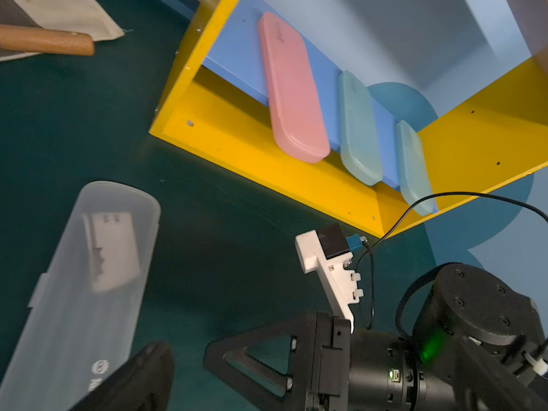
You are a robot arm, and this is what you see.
If the gripper moves 40 centimeters in the direction it points, is it still short of the pink case @ column 297, row 121, or not?
=> no
To get the tool pointing straight at the pink case @ column 297, row 121, which way do I go and by how much in centimetres?
=> left 1.8 centimeters / up 0.2 centimeters
